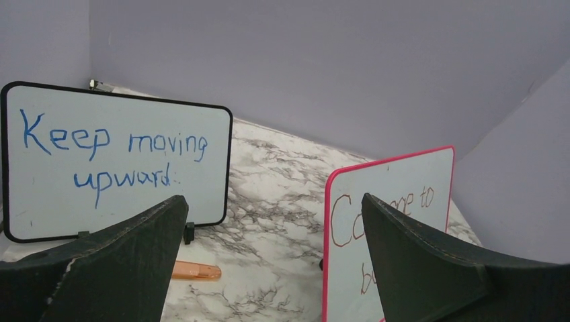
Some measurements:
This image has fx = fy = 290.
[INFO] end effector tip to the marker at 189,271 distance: 37 centimetres
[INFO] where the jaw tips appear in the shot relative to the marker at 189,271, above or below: above
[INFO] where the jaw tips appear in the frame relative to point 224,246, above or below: above
